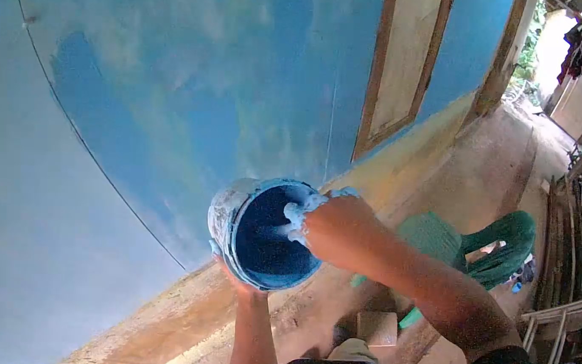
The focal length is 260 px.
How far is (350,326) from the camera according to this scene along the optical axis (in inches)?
49.89

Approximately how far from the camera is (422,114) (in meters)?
1.12

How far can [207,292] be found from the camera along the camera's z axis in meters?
0.84

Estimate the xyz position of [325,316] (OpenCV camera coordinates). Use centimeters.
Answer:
(19.5, 75.5, 131.8)

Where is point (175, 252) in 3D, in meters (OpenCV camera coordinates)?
(-0.305, 0.176, 0.615)

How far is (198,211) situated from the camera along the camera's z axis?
0.57m

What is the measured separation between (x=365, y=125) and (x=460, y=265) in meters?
0.73

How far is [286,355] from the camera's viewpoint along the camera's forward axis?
115.5cm

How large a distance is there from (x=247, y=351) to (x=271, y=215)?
0.851 feet

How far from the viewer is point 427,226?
1066 millimetres

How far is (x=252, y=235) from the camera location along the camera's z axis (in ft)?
1.19

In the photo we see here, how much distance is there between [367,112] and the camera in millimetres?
788

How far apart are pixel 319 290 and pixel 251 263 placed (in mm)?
1218

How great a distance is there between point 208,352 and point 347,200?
136.9 cm

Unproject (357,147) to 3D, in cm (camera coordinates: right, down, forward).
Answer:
(23.3, -12.3, 89.3)

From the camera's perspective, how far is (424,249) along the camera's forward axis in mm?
1004
